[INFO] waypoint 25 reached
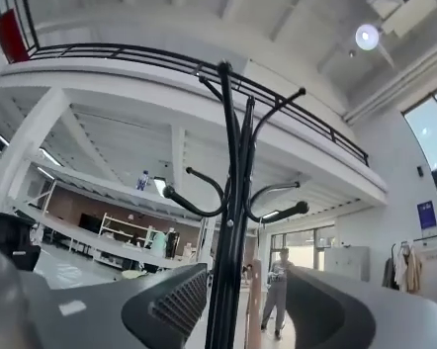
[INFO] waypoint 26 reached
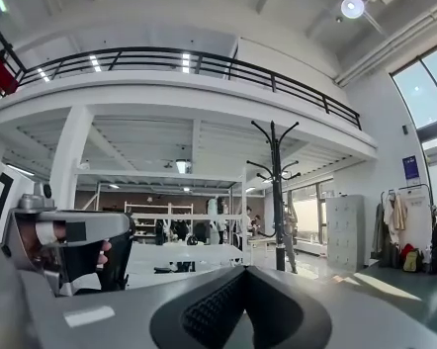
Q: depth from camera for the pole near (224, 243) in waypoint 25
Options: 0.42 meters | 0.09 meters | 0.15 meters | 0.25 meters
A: 0.25 meters
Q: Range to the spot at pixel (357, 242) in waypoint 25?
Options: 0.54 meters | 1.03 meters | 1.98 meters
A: 1.98 meters
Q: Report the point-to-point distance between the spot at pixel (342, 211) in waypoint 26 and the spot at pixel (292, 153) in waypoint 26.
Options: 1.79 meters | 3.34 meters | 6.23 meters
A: 1.79 meters
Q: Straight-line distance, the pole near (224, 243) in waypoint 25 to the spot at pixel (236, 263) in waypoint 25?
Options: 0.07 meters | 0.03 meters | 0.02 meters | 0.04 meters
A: 0.04 meters
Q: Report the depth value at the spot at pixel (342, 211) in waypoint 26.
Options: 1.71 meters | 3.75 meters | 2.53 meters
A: 2.53 meters
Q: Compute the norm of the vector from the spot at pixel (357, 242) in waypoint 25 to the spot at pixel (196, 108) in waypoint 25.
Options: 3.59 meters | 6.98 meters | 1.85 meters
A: 3.59 meters
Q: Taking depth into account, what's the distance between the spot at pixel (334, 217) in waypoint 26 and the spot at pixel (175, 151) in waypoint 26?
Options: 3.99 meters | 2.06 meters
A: 3.99 meters
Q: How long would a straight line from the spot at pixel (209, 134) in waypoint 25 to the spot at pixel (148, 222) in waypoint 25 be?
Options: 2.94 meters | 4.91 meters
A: 4.91 meters
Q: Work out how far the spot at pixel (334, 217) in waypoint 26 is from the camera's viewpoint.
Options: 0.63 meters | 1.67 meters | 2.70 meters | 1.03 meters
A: 2.70 meters
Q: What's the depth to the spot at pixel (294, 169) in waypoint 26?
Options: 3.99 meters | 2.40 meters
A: 3.99 meters
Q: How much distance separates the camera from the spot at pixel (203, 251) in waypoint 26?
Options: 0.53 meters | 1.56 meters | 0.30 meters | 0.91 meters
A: 1.56 meters
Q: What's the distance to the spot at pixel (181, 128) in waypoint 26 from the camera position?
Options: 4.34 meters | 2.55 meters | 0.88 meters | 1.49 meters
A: 2.55 meters
